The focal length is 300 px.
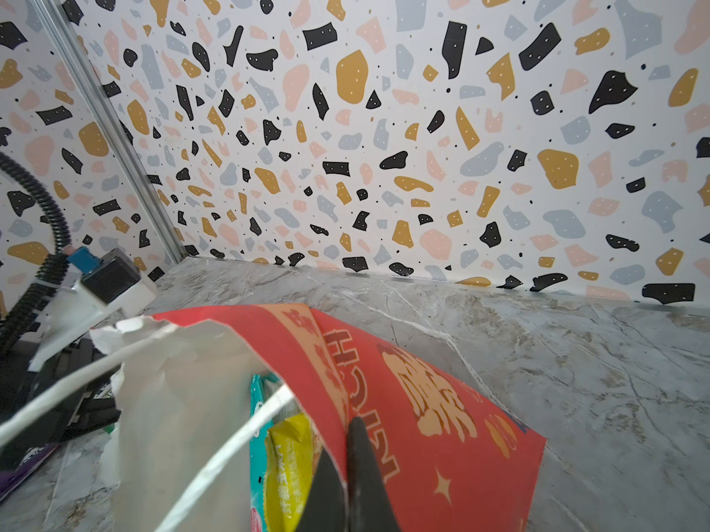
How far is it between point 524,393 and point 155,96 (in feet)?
2.62

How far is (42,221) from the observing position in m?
0.57

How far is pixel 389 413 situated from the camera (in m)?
0.10

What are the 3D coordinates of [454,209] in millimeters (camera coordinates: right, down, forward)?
(167, -89, 508)

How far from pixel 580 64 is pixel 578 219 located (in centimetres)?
19.3

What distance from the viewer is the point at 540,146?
1.370 feet

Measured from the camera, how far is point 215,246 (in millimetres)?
778

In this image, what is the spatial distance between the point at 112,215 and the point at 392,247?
25.86 inches

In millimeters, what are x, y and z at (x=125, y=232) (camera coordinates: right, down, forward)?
(-563, -76, 713)

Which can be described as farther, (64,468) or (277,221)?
(277,221)

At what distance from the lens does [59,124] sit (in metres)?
0.59

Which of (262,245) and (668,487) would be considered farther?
(262,245)

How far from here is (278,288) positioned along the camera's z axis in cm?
61.7

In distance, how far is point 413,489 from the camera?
89mm

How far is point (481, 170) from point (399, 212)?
0.15 meters

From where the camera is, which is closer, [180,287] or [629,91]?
[629,91]

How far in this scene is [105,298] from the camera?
22.8 cm

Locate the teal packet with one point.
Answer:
(257,460)
